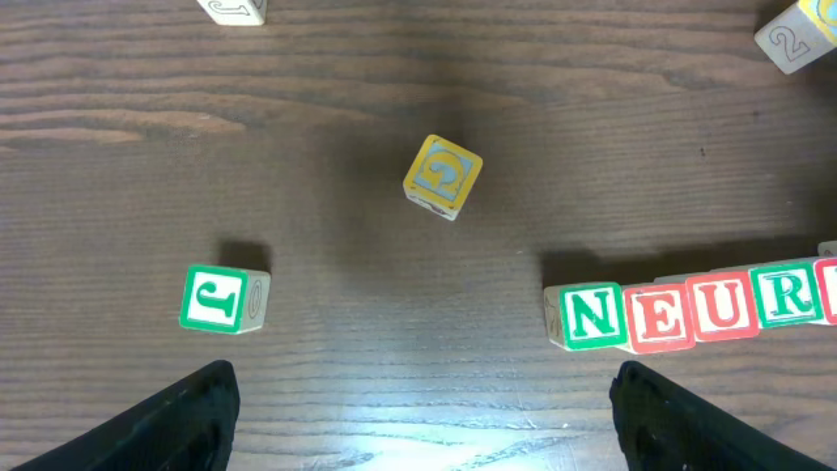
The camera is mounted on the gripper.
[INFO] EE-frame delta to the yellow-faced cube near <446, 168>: 0.01 m to the right, 0.01 m up, 0.13 m forward.
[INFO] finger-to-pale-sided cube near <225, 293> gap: 0.14 m.
